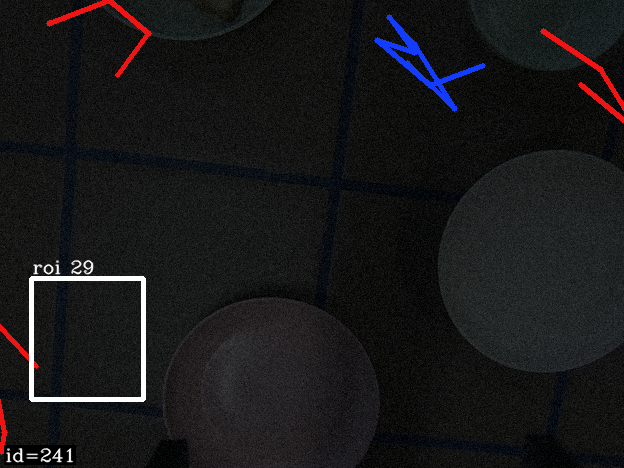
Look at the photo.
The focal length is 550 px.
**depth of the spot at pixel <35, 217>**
507mm.

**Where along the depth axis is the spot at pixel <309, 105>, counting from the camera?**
498mm.

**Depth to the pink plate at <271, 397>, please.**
528mm.

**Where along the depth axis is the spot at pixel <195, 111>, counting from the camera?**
498mm.

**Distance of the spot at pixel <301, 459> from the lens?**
533mm.

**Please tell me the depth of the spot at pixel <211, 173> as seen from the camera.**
504mm.

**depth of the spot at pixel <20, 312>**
516mm.

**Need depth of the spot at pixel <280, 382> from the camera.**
526mm.

